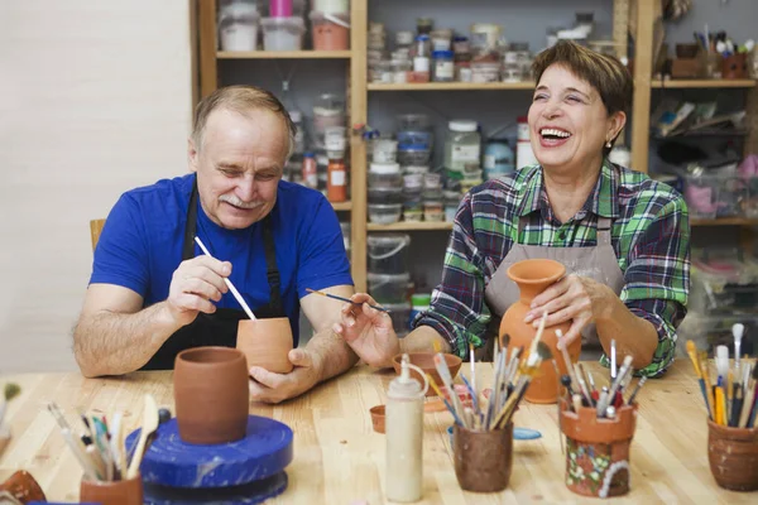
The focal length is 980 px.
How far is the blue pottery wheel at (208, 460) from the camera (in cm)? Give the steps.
Endpoints: (144, 454), (292, 450)
Real size ≈ 19.6 cm
Size in pixels = sqrt((292 - 144)^2 + (454 - 450)^2) = 148 px
Distance = focal length * real size / size in pixels = 980 * 19.6 / 148 = 129.8 cm
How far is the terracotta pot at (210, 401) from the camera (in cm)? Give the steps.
Endpoints: (210, 346), (210, 444)
Real size ≈ 13.3 cm
Size in pixels = 444 - 346 = 98 px
Distance = focal length * real size / size in pixels = 980 * 13.3 / 98 = 133.0 cm
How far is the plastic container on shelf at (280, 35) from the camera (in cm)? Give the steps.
Endpoints: (261, 29), (305, 29)
Real size ≈ 16.9 cm
Size in pixels = 305 - 261 = 44 px
Distance = focal length * real size / size in pixels = 980 * 16.9 / 44 = 376.4 cm
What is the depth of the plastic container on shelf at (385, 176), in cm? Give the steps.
Endpoints: (368, 177), (402, 177)
Real size ≈ 13.3 cm
Size in pixels = 402 - 368 = 34 px
Distance = focal length * real size / size in pixels = 980 * 13.3 / 34 = 383.4 cm
